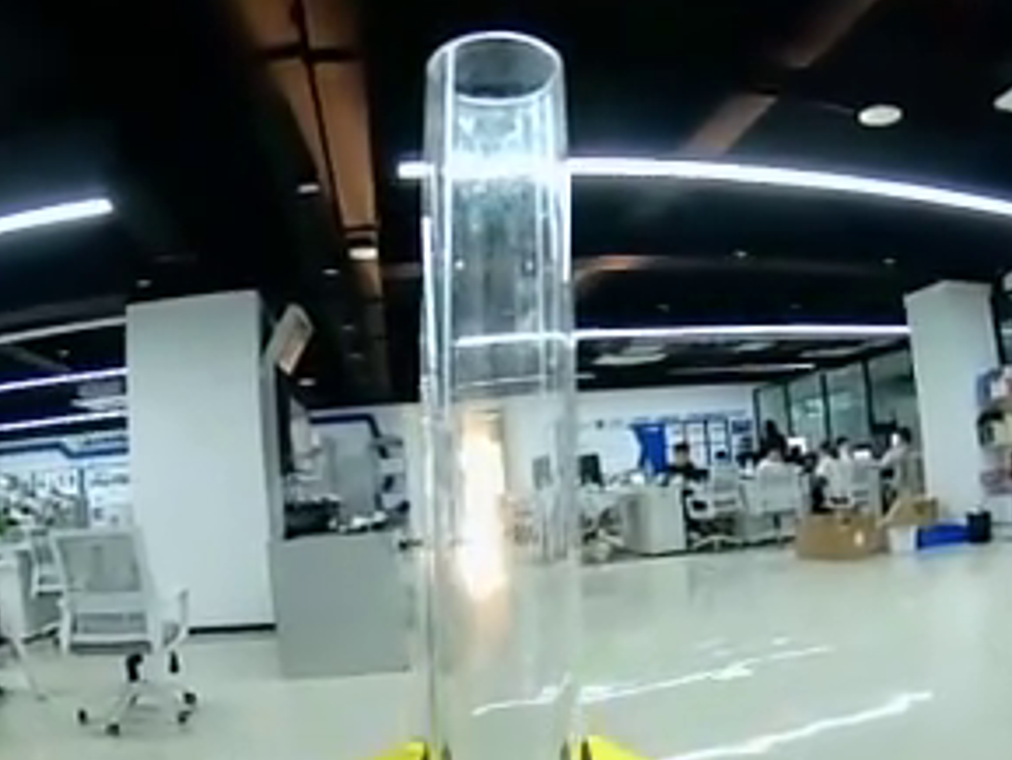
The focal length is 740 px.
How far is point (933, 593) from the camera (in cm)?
408.1
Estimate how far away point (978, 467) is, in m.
5.33
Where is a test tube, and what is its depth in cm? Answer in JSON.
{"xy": [495, 180], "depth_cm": 9.9}
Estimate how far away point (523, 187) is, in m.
0.10
